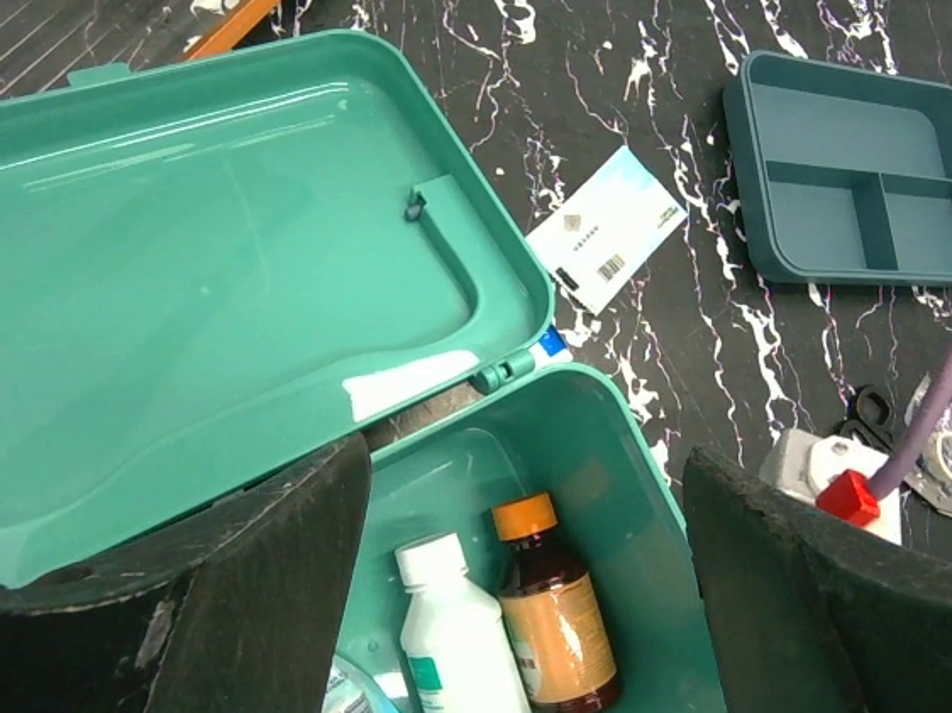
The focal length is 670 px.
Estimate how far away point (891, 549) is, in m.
0.088
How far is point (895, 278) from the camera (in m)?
0.435
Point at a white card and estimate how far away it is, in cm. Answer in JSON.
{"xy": [603, 232], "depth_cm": 38.8}
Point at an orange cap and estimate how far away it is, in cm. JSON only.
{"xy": [520, 517], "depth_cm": 30.7}
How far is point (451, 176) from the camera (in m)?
0.266
